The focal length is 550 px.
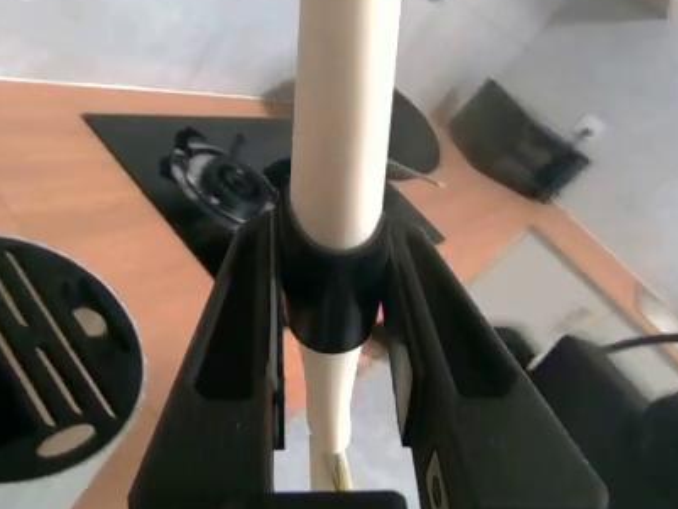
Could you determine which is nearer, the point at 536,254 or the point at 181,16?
the point at 181,16

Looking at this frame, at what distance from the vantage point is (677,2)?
1.45 m

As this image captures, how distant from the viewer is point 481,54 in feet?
5.03

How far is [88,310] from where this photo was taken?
11.58 inches

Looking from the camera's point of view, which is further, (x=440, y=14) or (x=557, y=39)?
(x=557, y=39)

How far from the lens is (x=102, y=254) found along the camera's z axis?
1.753ft

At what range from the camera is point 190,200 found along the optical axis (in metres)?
0.68

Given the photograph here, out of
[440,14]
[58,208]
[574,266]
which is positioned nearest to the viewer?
[58,208]

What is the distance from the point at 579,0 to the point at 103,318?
173.9 cm

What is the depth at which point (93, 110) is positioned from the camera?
0.68 metres

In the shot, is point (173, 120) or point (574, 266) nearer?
point (173, 120)

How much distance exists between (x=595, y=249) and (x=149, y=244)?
4.724ft

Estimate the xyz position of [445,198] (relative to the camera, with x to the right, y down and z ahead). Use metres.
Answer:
(0.232, -0.124, 1.258)

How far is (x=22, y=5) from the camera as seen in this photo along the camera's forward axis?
0.57m

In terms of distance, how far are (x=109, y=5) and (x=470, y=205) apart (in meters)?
0.92

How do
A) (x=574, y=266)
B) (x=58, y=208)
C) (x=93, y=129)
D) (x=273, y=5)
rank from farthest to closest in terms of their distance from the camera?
1. (x=574, y=266)
2. (x=273, y=5)
3. (x=93, y=129)
4. (x=58, y=208)

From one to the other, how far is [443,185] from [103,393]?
3.731 feet

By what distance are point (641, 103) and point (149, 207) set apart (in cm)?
148.0

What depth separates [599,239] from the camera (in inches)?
67.33

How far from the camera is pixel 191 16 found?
0.74m

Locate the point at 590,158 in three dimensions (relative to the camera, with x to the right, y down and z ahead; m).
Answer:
(0.727, -0.280, 1.681)

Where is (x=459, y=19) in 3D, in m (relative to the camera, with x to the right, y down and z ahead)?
(0.268, -0.532, 1.283)

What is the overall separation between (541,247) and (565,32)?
669 millimetres
